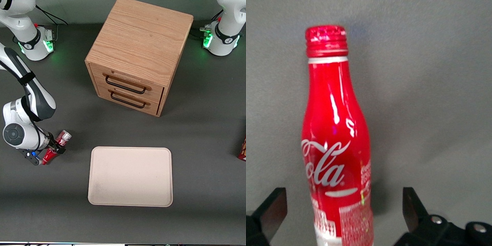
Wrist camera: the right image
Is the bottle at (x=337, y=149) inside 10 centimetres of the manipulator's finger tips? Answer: yes
